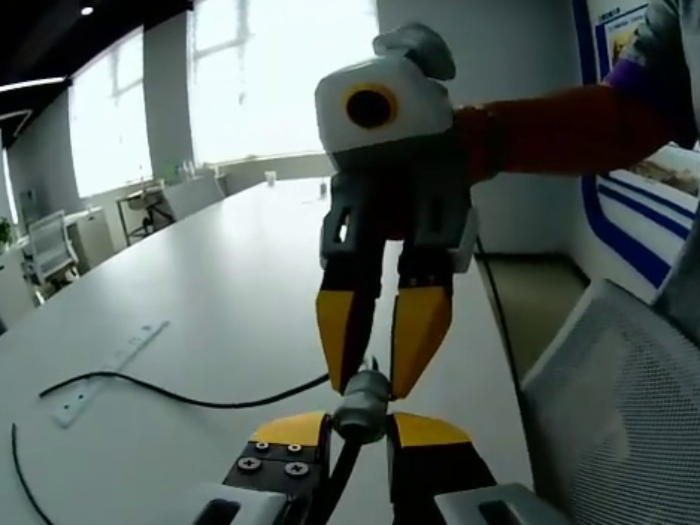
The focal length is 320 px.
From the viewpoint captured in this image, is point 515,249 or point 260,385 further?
point 515,249

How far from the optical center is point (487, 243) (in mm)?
2380

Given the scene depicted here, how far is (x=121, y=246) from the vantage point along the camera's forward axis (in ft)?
10.602

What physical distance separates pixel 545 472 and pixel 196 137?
3454 millimetres

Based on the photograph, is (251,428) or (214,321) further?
(214,321)

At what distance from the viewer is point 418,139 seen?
0.159 m

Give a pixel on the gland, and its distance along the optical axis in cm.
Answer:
(363, 406), 10.7 cm

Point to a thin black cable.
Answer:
[335, 476]

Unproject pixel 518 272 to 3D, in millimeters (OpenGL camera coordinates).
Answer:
(1326, -69, -2239)

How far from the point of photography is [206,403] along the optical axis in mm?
334

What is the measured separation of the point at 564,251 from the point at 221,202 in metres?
2.563

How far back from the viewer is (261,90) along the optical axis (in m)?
2.448

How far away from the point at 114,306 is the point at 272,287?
1.335 ft

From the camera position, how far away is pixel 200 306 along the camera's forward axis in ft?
1.876

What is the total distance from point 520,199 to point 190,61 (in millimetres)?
3353

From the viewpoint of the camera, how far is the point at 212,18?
223.4 cm

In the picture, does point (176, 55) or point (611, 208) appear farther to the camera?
point (176, 55)

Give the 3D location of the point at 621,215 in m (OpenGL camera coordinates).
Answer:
(1.668, 0.308, -1.397)

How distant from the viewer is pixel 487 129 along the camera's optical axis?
0.219 m
